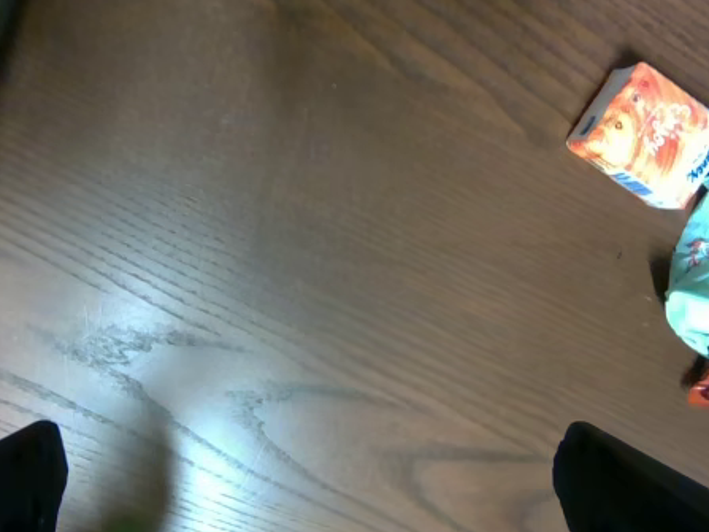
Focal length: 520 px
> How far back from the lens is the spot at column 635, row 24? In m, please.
0.314 metres.
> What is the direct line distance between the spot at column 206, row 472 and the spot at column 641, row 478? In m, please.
0.304 metres.
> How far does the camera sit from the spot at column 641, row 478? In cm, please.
7.6 centimetres.
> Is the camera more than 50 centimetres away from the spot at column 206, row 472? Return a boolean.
False
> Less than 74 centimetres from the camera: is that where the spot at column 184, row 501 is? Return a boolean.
True
